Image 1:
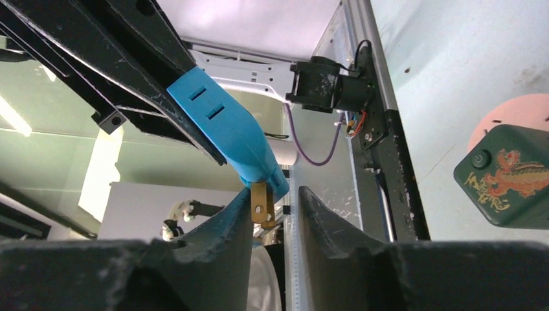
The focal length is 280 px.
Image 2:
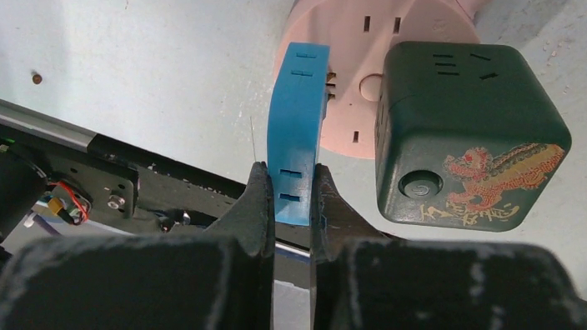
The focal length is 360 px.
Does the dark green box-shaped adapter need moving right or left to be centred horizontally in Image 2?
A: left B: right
A
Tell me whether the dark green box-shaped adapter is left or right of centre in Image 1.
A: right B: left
A
